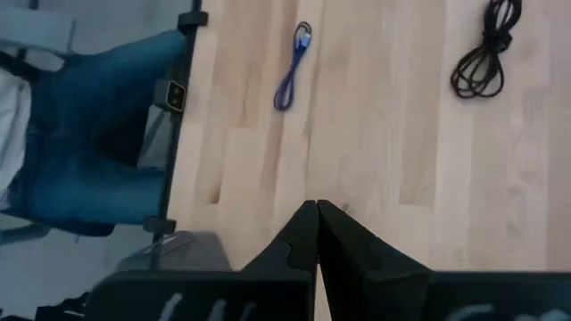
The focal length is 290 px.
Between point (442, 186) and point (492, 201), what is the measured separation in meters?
0.066

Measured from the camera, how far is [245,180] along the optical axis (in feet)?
1.553

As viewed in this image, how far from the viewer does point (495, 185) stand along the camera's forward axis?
0.399m

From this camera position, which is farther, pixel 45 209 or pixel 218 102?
pixel 45 209

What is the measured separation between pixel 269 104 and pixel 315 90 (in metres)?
0.078

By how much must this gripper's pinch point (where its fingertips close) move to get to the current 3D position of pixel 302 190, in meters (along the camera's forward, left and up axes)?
(0.343, -0.015, -0.025)

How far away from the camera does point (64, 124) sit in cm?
75.1

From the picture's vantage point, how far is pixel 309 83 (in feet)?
1.550

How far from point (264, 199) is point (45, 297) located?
1.718 m

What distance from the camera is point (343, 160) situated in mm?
445

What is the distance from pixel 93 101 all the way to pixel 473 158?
2.843ft

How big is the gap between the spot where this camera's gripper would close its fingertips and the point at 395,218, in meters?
0.350

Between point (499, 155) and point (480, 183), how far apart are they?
4.7cm

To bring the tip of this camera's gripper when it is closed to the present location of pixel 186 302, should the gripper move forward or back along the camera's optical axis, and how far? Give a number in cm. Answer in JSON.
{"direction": "back", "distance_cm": 7.3}

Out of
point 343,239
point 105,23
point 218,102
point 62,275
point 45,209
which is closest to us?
point 343,239

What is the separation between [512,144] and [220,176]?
0.437 metres

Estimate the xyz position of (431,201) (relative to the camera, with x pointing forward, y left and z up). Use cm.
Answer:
(41.3, -21.0, -5.5)

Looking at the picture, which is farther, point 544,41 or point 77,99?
point 77,99

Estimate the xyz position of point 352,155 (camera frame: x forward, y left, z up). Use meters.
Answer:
(0.444, -0.104, 0.011)

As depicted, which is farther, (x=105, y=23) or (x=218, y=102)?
(x=105, y=23)

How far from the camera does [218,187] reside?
0.482m

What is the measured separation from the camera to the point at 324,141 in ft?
1.494

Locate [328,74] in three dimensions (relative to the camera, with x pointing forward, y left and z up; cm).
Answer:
(46.8, -7.0, 14.3)

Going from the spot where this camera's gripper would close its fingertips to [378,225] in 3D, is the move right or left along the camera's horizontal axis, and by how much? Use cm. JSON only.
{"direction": "right", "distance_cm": 12.6}

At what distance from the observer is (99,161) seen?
740 millimetres

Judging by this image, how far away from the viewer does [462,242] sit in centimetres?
39.8

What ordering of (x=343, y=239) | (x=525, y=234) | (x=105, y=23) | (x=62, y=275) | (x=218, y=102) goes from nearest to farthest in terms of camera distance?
(x=343, y=239)
(x=525, y=234)
(x=218, y=102)
(x=62, y=275)
(x=105, y=23)
